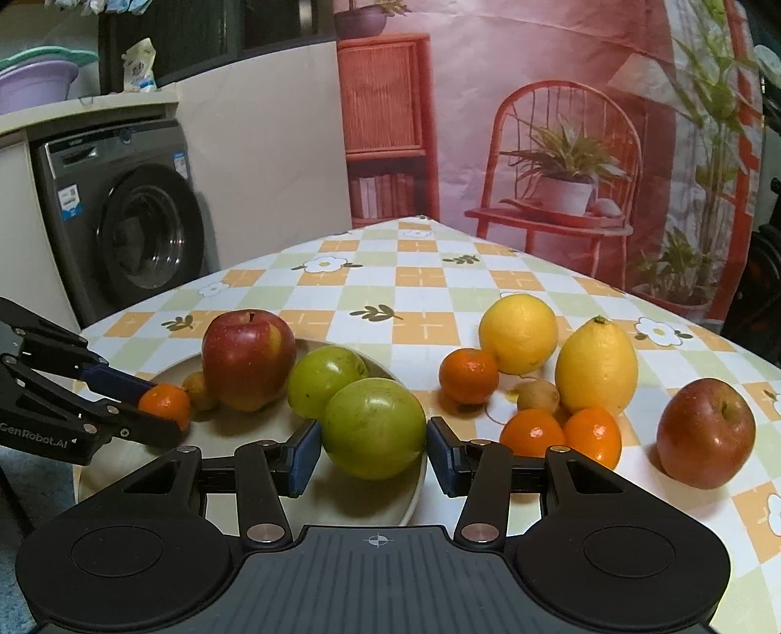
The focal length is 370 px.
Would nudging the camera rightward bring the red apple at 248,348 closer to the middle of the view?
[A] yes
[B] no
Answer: B
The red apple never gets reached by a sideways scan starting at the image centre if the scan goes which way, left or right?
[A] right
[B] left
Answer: A
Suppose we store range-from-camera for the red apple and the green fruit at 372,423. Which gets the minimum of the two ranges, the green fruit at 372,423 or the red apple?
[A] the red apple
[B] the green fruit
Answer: B
